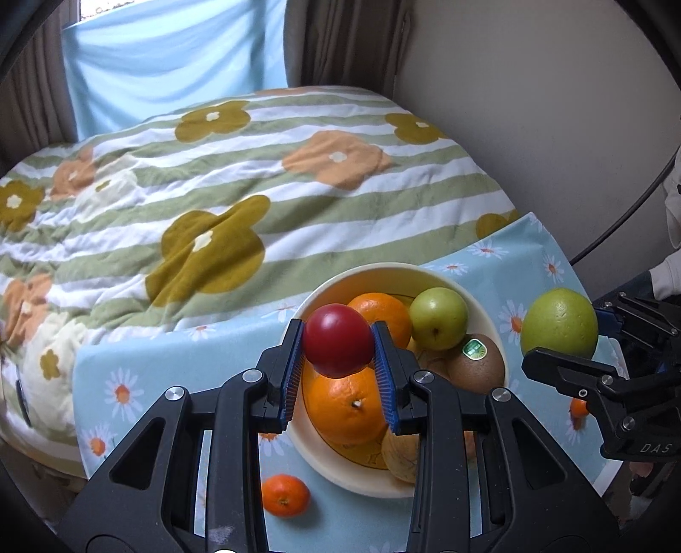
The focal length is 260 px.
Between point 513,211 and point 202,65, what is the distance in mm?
1383

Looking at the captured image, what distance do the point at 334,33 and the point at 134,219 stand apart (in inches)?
43.89

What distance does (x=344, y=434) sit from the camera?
0.143 m

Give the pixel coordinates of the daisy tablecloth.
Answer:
[139, 370]

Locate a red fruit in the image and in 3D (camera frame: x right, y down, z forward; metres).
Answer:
[337, 340], at (-0.001, 0.032, 0.101)

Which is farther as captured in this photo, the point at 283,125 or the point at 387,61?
the point at 387,61

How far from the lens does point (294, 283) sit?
45.5cm

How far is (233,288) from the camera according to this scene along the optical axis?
0.423 metres

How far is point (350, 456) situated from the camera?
16.2 centimetres

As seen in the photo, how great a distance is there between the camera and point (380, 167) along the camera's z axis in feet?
2.185

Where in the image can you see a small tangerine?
(285, 496)

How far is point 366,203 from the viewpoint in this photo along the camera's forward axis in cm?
59.2

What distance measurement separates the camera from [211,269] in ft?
1.417

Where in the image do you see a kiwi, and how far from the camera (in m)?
[477,364], 0.177 m

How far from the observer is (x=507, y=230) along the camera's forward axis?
362 millimetres

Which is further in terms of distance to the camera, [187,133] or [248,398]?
[187,133]

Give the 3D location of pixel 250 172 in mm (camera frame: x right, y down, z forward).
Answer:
(-220, -218, 603)

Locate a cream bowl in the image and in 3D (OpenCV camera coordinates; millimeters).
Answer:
[341, 469], at (2, 149, 142)

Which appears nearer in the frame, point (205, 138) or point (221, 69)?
point (205, 138)

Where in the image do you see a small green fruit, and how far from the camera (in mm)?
(438, 319), 192 mm

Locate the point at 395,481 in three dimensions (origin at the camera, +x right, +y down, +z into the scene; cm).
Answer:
(4.2, 16.7, 14.1)

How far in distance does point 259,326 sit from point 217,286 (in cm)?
24.1

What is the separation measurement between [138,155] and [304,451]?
0.861 m
